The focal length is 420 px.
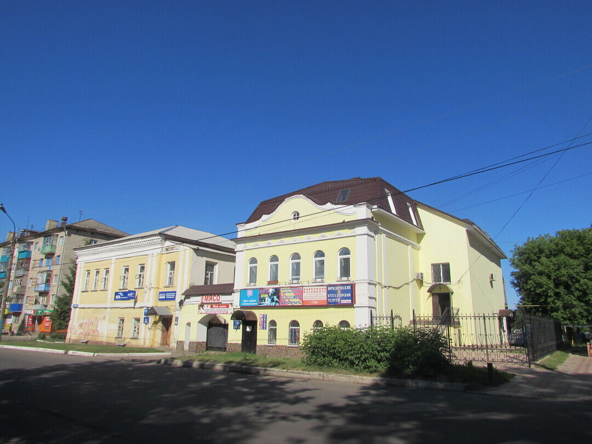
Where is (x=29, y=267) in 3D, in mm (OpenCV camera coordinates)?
(-32861, 5652, 51969)

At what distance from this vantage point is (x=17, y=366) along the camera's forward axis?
53.1 feet

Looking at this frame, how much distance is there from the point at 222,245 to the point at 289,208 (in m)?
12.1

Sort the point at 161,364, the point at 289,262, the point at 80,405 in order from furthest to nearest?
the point at 289,262 → the point at 161,364 → the point at 80,405

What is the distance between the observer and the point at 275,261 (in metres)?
23.5

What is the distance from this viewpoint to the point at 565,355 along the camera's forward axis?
69.7 feet

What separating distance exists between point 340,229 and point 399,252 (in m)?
4.34

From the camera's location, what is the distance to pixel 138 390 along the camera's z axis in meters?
11.2

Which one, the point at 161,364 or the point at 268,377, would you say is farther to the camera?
the point at 161,364

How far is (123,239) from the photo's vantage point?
32531 millimetres

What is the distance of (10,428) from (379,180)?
1873 cm

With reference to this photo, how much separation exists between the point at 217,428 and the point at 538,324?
1582cm

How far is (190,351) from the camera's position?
85.2 ft

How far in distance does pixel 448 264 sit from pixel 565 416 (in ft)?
56.0

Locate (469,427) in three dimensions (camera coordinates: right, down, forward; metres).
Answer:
(2.95, 3.49, 7.14)

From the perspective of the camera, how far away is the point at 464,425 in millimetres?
7320

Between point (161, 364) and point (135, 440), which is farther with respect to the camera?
point (161, 364)

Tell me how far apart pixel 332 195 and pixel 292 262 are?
433cm

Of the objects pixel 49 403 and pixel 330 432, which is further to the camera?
pixel 49 403

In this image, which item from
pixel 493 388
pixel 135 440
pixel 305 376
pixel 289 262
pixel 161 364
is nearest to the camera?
pixel 135 440

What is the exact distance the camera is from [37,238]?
52281 mm

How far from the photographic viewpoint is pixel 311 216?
2239cm

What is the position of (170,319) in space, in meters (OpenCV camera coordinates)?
(-8.50, 6.61, 28.58)
